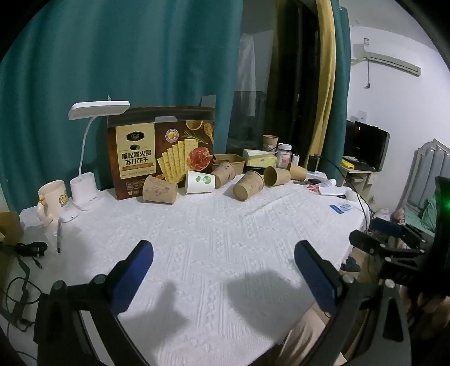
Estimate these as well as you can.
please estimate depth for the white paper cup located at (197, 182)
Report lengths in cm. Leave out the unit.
50.0
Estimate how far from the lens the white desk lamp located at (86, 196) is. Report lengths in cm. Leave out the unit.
39.8
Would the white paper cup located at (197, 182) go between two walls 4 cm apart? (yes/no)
no
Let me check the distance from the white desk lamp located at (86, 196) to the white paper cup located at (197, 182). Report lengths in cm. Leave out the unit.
35.0
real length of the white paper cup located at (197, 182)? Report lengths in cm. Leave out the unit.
9.0
